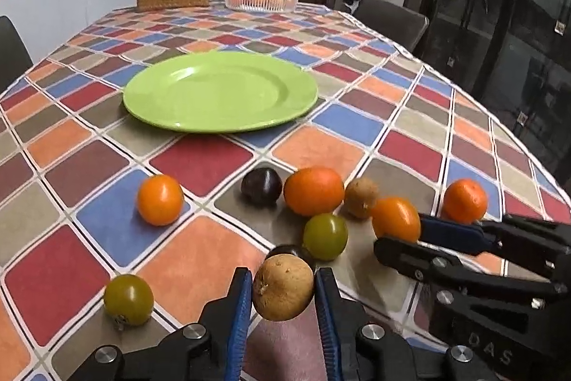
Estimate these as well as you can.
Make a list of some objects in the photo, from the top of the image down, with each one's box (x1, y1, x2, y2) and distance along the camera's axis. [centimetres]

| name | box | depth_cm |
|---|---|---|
| green plate | [123, 52, 317, 133] | 31.6 |
| green cherry tomato | [303, 213, 348, 261] | 17.1 |
| green cherry tomato | [103, 274, 154, 328] | 12.3 |

